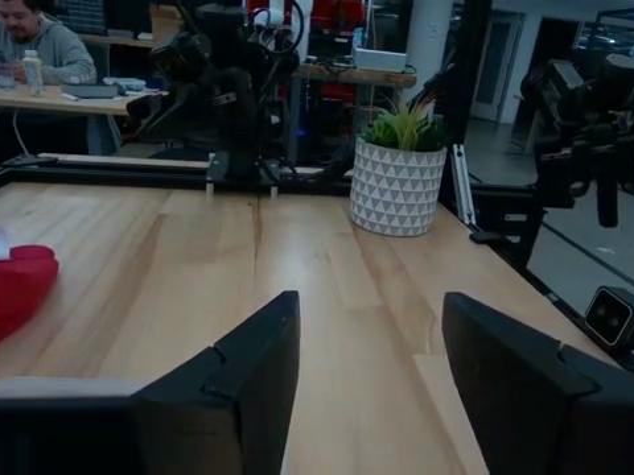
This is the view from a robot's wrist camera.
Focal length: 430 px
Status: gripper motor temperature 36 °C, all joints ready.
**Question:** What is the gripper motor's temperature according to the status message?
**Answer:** The gripper motor's temperature is 36 °C.

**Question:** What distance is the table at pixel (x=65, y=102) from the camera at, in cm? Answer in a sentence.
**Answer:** The estimated depth of the table at pixel (x=65, y=102) from the camera is 194.0 centimeters.

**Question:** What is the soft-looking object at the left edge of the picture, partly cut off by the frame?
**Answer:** A red cloth-like item

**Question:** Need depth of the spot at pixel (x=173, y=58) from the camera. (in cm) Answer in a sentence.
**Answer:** The scene depth at the spot at pixel (x=173, y=58) is 53.6 centimeters.

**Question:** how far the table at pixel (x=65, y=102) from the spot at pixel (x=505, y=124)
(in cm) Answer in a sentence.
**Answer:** The table at pixel (x=65, y=102) and the spot at pixel (x=505, y=124) are 456.8 centimeters apart.

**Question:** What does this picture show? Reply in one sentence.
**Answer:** A robot gripper's two dark fingers reach over a light wooden table with a potted plant on it, with robot arms and a person at a desk in the background.

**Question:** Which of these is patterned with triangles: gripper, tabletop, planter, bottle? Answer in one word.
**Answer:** Planter

